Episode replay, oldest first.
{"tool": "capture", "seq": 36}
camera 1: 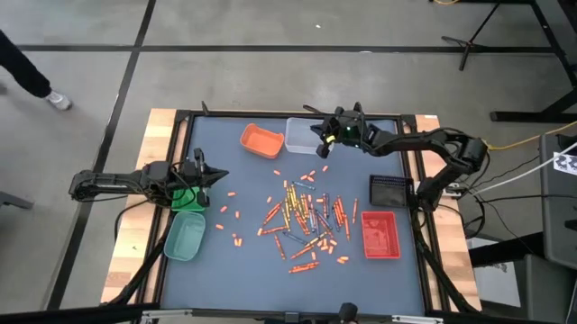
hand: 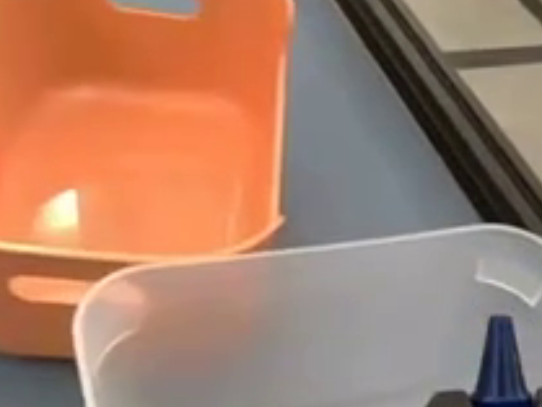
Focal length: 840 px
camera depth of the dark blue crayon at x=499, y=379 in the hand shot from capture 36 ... 10 cm
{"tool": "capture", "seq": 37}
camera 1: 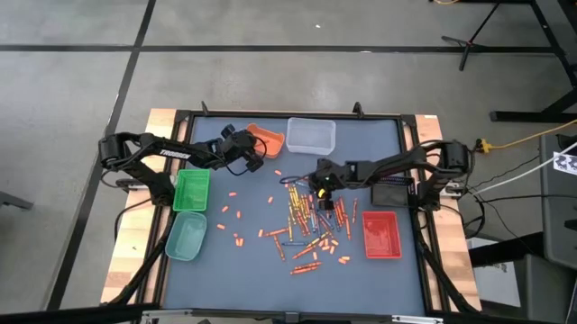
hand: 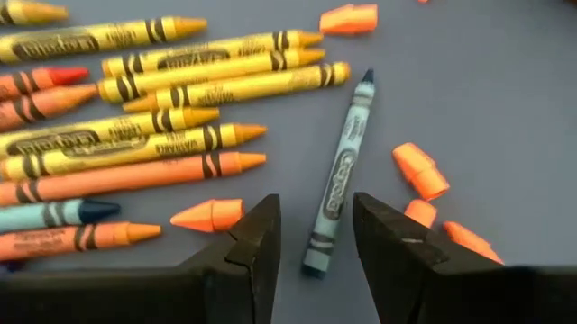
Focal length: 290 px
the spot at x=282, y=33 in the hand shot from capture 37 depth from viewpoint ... 13 cm
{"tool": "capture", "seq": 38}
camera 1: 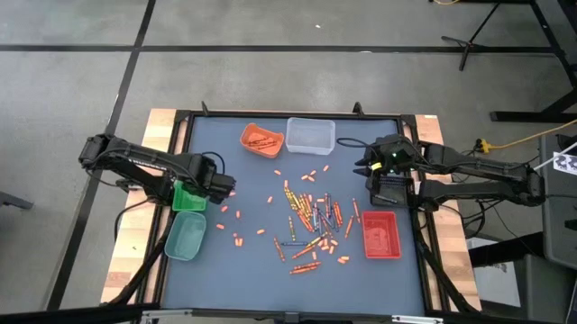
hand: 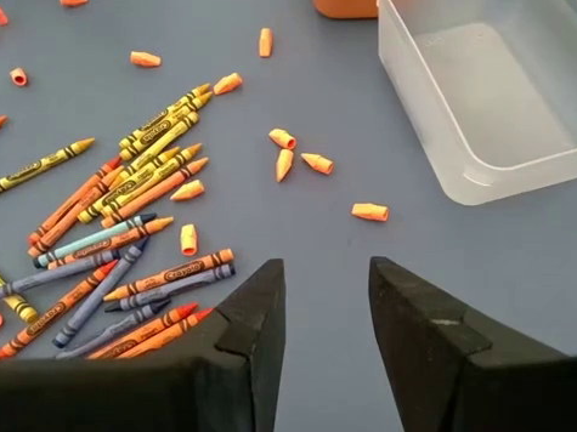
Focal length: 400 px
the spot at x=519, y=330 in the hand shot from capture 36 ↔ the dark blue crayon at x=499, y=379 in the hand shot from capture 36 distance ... 14 cm
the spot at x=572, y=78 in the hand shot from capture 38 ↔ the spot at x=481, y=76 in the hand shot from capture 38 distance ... 6 cm
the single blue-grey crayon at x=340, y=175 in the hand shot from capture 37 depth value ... 11 cm
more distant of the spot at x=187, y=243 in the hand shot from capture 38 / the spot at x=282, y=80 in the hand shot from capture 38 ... The spot at x=282, y=80 in the hand shot from capture 38
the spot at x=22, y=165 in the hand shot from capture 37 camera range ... 10 cm
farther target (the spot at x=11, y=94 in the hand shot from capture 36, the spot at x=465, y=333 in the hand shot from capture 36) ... The spot at x=11, y=94 in the hand shot from capture 36
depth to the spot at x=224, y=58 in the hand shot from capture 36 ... 35 cm
